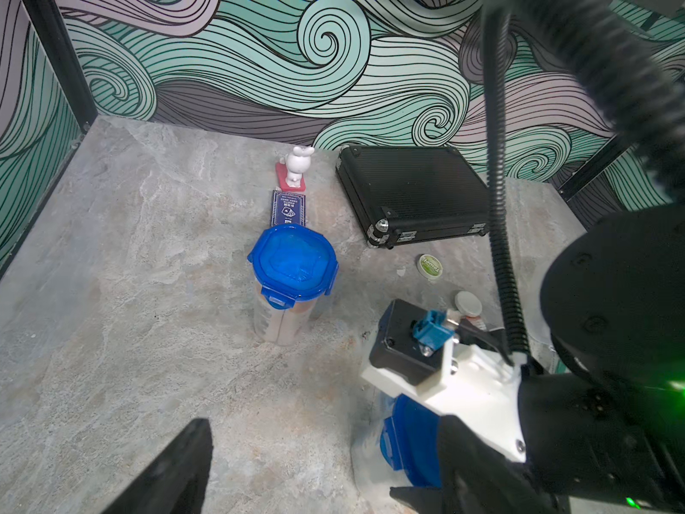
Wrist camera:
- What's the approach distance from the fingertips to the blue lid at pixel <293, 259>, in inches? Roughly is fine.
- 8 in
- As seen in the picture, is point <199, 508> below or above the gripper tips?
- below
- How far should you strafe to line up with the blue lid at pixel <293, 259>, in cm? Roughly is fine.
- left: 3 cm
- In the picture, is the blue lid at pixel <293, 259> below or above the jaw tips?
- above
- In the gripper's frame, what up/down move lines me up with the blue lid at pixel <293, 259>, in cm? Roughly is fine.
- down: 4 cm
